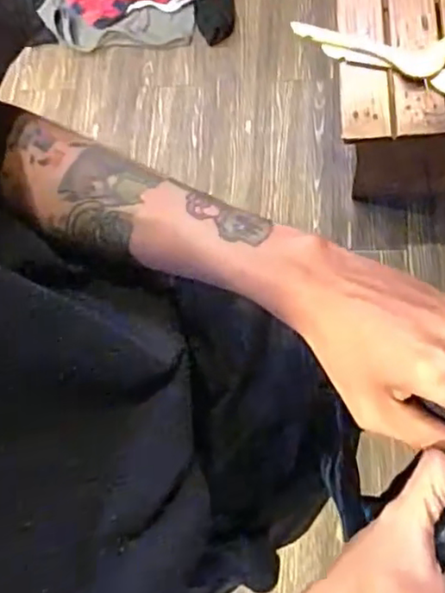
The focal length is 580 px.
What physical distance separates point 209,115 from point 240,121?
0.109 m

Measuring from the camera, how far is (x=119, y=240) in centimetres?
36.2

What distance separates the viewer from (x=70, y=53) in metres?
1.666

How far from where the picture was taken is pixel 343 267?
0.322 metres

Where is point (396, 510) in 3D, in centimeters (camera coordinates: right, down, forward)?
(8.5, 10.0, 29.8)

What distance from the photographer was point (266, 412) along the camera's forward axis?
491 millimetres

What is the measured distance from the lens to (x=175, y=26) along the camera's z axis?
5.200 ft

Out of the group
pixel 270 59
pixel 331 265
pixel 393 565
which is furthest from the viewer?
pixel 270 59

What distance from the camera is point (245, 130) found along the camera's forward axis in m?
1.506

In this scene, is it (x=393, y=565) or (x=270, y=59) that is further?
(x=270, y=59)

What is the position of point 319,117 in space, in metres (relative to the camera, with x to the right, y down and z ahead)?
(0.244, -0.456, 1.429)

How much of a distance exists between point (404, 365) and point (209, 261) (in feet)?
0.400

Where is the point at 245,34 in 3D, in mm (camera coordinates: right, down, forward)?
(55, -726, 1527)

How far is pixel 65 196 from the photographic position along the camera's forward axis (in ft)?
1.188

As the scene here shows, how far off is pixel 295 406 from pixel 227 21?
52.88 inches

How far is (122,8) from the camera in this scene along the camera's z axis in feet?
5.271

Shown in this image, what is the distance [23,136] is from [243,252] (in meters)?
0.155

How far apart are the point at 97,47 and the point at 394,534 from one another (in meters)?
1.644

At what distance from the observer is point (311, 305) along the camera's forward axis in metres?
0.321

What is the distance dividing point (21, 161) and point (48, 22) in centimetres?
152.3

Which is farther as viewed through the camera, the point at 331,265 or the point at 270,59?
the point at 270,59

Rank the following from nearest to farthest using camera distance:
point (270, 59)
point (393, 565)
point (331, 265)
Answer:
point (393, 565), point (331, 265), point (270, 59)
